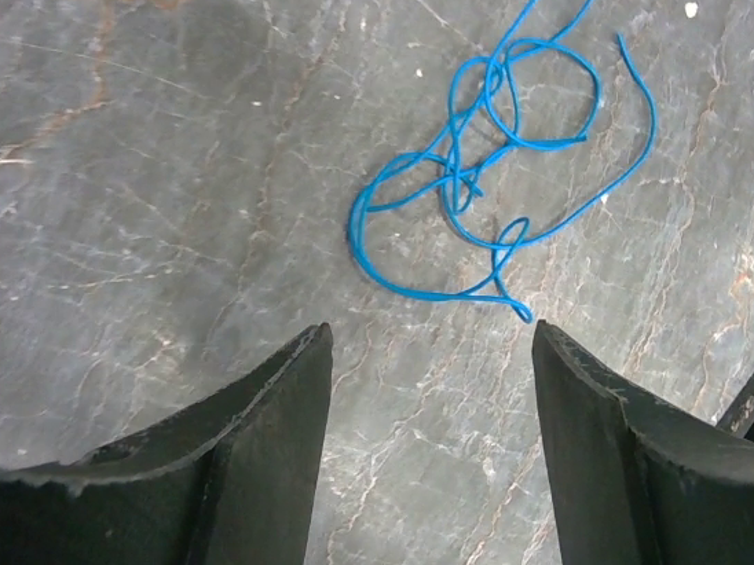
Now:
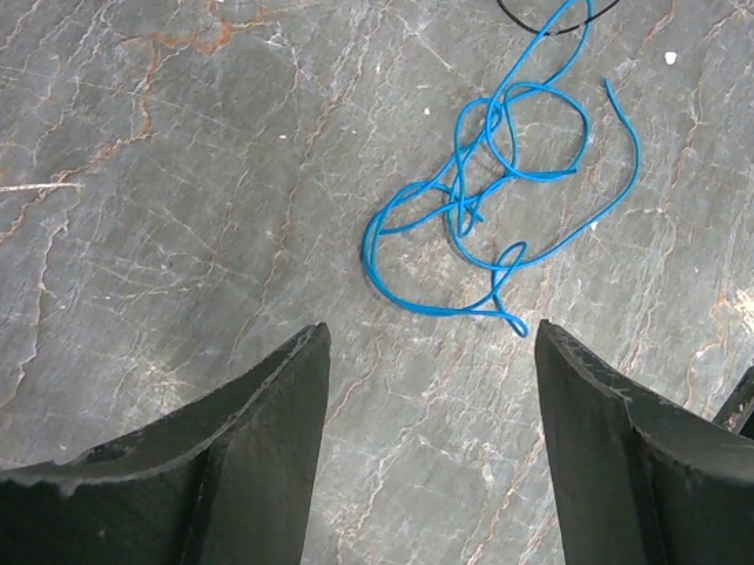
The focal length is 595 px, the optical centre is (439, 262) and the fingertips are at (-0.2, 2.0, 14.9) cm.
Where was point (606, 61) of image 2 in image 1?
[619, 14]
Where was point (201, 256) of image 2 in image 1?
[168, 239]
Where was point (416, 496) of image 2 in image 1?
[411, 494]
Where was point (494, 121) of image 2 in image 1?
[494, 83]
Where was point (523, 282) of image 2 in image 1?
[527, 262]
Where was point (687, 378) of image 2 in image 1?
[703, 362]
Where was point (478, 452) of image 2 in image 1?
[478, 446]
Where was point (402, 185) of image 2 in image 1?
[392, 157]
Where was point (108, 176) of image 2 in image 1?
[58, 151]
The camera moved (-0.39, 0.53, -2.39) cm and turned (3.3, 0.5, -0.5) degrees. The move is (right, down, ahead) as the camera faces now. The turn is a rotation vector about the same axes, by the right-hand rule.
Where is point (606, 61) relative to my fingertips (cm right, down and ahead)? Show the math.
Same point in image 1: (619, 14)
Lens distortion: small
Corrected for the turn = (619, 14) rotated by (-3.3, -0.5, 0.5) degrees = (611, 55)
Disparity in y = 55 - 61 = -6 px, too small to triangulate
Depth ≈ 29.0 cm
Right of the camera = (x - centre x) · depth / focal length = (606 - 439) · 29.0 / 595 = 8.1 cm
Down from the camera = (y - centre y) · depth / focal length = (61 - 262) · 29.0 / 595 = -9.8 cm
From the fingertips = (right, down, depth) - fingertips = (8.1, -9.8, 29.0) - (-0.2, 2.0, 14.9) = (8.3, -11.8, 14.1) cm
Between the fingers? no
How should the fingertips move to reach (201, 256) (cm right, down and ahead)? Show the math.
Same point in image 1: (168, 239)
Lens distortion: small
Corrected for the turn = (168, 239) rotated by (-3.3, -0.5, 0.5) degrees = (162, 271)
Disparity in x = 162 - 201 = -39 px
Pixels from centre = 162 - 439 = -277 px
Depth = (focal length · move right - pixels from centre · move ahead) / disparity = (595 · (-0.39) - (-277) · (-2.39)) / (-39) = (-232.05 - 662.03) / (-39) = -894.08 / (-39) = 22.9 cm
Right of the camera = (x - centre x) · depth / focal length = (201 - 439) · 22.9 / 595 = -9.2 cm
Down from the camera = (y - centre y) · depth / focal length = (256 - 262) · 22.9 / 595 = -0.2 cm
From the fingertips = (right, down, depth) - fingertips = (-9.2, -0.2, 22.9) - (-0.2, 2.0, 14.9) = (-9.0, -2.2, 8.0) cm
Between the fingers? no
